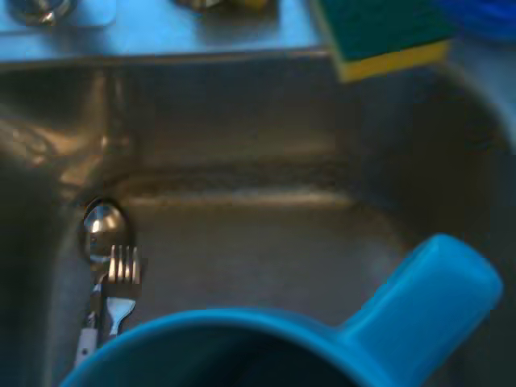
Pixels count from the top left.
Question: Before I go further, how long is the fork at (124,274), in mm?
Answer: 61 mm.

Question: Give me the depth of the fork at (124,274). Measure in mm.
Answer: 404 mm.

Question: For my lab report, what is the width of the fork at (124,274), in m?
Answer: 0.028 m.

